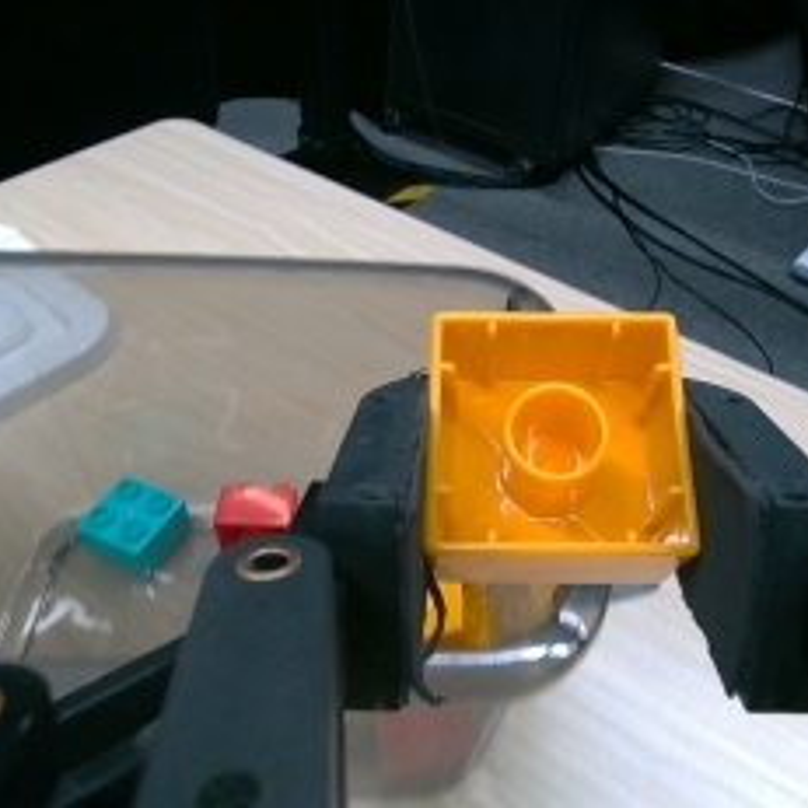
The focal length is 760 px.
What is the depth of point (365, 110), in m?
1.876
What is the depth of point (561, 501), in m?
0.095
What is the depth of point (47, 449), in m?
0.319
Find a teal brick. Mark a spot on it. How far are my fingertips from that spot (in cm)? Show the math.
Where the fingertips would meet: pixel (545, 431), depth ≈ 11.2 cm
Teal brick: pixel (134, 526), depth ≈ 31.7 cm
Forward = object depth - fingertip depth = 31.7 - 11.2 = 20.5 cm
Right of the fingertips ≈ -15.5 cm
Down from the fingertips ≈ 5.2 cm
Total distance = sqrt(forward^2 + right^2 + down^2) = sqrt(20.5^2 + (-15.5)^2 + 5.2^2) = 26.2 cm
